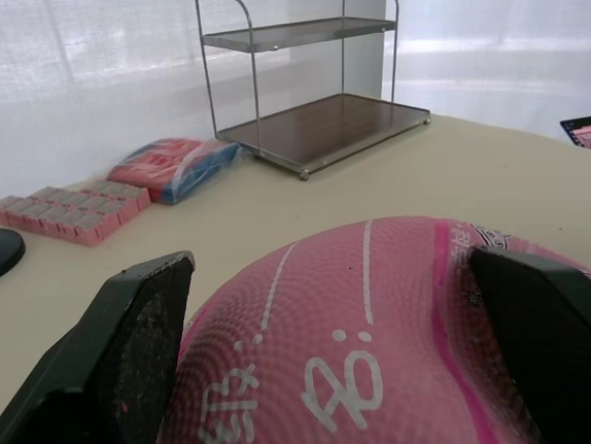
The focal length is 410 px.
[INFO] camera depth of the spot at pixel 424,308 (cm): 8.7
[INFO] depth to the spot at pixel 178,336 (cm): 9.2
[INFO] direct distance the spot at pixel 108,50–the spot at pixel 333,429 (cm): 62.9
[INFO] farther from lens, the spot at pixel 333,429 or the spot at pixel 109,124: spot at pixel 109,124
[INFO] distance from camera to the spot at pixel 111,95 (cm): 58.6
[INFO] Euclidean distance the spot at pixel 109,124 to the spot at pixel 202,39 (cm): 18.3
